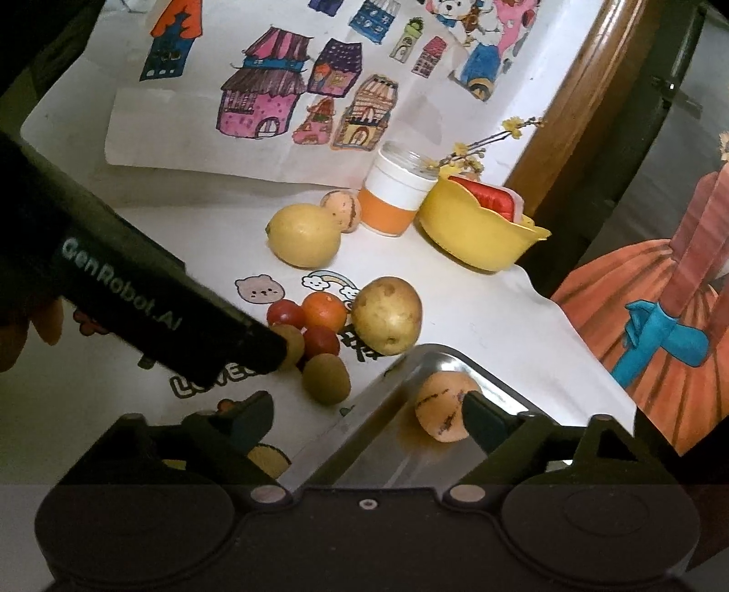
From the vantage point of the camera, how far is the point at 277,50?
221mm

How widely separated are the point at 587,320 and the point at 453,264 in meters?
0.467

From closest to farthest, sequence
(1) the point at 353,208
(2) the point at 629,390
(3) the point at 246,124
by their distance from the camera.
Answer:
(3) the point at 246,124 → (1) the point at 353,208 → (2) the point at 629,390

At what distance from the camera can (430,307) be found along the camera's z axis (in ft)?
1.124

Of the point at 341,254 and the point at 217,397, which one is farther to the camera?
the point at 341,254

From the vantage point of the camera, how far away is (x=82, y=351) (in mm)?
137

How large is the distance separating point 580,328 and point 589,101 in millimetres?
514

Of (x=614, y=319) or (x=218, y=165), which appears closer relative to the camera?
(x=218, y=165)

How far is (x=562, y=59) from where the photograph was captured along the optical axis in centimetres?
40.9

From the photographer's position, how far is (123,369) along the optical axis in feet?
0.478

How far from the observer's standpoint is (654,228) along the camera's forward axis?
1.742ft

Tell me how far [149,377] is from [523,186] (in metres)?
0.606

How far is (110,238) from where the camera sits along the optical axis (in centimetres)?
5.3

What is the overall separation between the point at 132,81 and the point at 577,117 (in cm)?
62.2

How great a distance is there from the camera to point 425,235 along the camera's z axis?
19.60 inches

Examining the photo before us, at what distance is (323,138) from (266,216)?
10.3 cm

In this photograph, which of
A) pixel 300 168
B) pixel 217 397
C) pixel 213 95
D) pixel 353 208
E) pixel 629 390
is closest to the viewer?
pixel 217 397

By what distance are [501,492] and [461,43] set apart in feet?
1.614

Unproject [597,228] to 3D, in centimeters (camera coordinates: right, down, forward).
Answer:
(51.7, -19.3, 62.4)

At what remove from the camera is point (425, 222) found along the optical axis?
0.465 metres

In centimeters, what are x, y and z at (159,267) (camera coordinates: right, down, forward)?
(-4.4, -1.0, 6.1)

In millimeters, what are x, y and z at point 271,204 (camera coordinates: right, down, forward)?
(-107, -121, 352)

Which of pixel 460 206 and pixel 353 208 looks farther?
pixel 460 206
